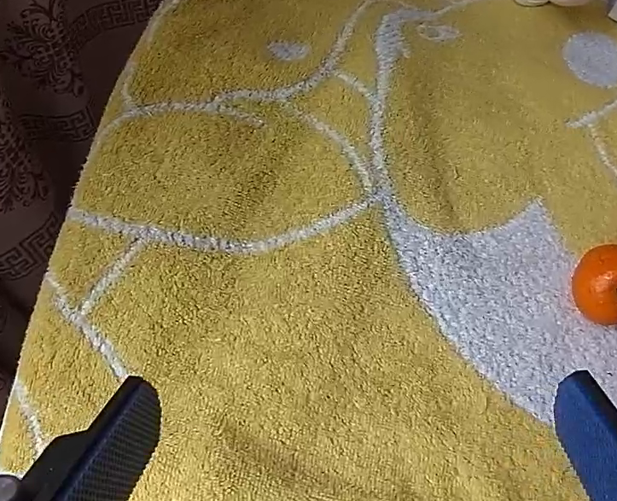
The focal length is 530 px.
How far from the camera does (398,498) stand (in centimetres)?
20.2

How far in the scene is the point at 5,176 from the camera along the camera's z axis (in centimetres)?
39.7

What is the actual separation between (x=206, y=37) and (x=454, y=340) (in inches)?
8.52

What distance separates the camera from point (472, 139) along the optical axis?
277 mm

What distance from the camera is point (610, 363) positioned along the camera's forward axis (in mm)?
231

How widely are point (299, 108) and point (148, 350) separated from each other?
149 mm

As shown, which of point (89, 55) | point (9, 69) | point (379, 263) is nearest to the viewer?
point (379, 263)

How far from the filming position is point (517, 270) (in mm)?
250

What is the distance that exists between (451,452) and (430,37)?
0.788 ft

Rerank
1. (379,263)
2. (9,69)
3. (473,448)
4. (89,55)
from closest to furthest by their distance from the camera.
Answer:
(473,448) < (379,263) < (9,69) < (89,55)

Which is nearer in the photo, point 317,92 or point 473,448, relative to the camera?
point 473,448

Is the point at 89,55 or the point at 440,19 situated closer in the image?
the point at 440,19

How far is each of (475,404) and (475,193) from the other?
0.111 metres

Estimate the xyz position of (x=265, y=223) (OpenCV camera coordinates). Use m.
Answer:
(-0.021, -0.013, 0.255)

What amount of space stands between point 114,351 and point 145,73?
15.0 centimetres

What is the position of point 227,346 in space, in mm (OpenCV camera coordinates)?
(-36, 42, 227)

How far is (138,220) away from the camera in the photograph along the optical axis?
0.244 metres

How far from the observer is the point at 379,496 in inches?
7.96

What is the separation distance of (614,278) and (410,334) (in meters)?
0.101

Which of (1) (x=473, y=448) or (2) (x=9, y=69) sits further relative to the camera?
(2) (x=9, y=69)

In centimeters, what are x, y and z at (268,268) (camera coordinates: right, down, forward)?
(-1.9, 0.8, 24.4)

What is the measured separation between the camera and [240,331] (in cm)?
23.0

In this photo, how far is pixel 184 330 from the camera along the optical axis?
0.751ft
